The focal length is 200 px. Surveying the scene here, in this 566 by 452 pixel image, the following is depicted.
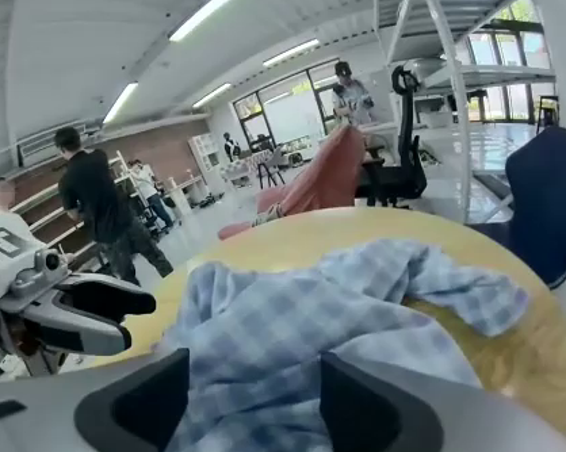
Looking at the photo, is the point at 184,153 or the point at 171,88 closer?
the point at 171,88

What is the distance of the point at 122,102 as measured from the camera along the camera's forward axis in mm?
2517

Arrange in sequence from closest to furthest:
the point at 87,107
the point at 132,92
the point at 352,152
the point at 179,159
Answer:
the point at 352,152 → the point at 87,107 → the point at 132,92 → the point at 179,159

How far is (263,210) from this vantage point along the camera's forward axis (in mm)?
1372

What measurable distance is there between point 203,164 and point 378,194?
5243 millimetres

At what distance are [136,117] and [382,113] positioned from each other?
6083 millimetres

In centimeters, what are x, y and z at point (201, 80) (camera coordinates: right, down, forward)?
(-180.3, -351.8, 408.4)

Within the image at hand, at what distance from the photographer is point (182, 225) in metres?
4.096

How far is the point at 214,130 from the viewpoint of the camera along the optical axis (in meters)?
5.701

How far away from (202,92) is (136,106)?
5.404ft

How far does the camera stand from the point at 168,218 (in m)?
4.002

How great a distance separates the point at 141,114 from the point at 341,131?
5704 millimetres

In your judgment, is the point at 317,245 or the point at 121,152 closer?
the point at 317,245

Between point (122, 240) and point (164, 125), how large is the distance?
522.8cm

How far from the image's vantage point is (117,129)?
3618 mm

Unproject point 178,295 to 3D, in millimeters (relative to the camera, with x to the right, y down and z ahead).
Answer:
(-186, 123, 316)

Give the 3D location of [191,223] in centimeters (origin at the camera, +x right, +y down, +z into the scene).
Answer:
(-185.9, -6.9, 388.3)

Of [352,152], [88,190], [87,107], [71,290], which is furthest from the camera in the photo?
[87,107]

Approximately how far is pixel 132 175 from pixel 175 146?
204.4 centimetres

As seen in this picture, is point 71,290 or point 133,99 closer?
point 71,290

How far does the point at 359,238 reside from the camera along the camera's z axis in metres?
0.314

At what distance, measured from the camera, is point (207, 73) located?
3.897 m

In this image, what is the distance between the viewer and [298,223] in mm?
418
